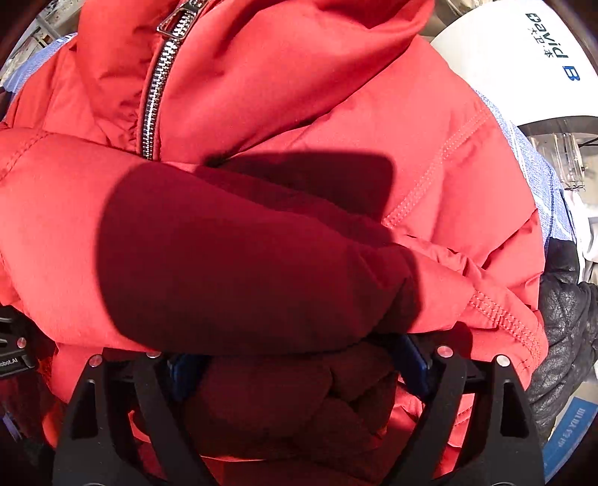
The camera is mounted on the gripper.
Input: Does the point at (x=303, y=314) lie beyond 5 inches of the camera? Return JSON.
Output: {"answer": false}
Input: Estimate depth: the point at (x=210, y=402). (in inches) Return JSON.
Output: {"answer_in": 2.4}
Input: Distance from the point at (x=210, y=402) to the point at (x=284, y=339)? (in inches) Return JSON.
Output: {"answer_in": 1.4}
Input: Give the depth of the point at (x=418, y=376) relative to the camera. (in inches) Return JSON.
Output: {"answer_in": 2.6}
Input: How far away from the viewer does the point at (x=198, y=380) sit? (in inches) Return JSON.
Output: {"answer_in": 2.8}
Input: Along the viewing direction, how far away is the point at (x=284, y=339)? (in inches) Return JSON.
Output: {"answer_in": 2.7}
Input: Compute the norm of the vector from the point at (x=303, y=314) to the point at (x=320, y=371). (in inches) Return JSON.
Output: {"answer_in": 0.9}
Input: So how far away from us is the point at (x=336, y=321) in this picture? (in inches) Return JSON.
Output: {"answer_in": 2.8}
